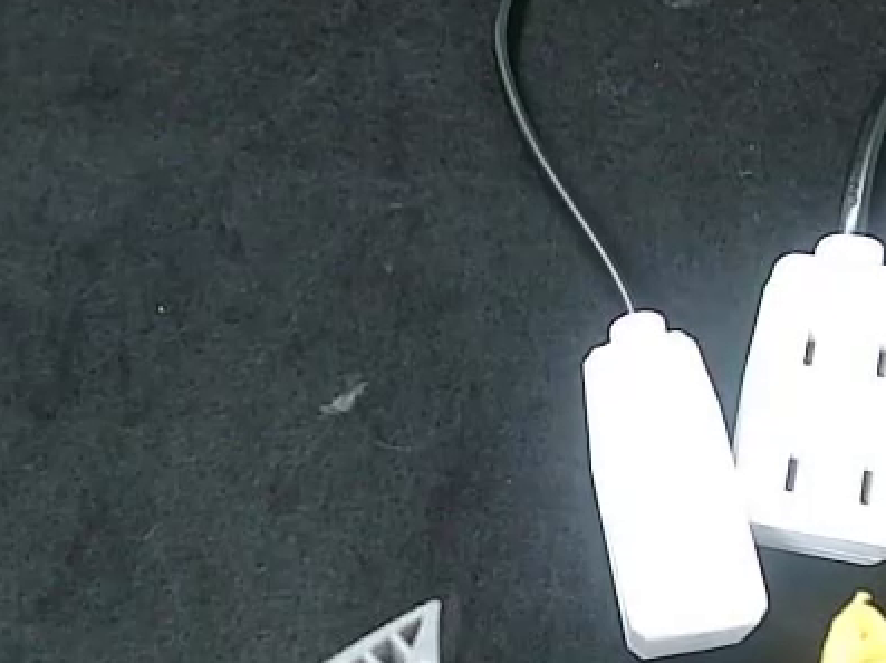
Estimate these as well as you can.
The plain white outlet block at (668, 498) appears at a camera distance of 150mm.
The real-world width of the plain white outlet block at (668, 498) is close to 21mm.
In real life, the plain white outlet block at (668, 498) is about 54mm long.
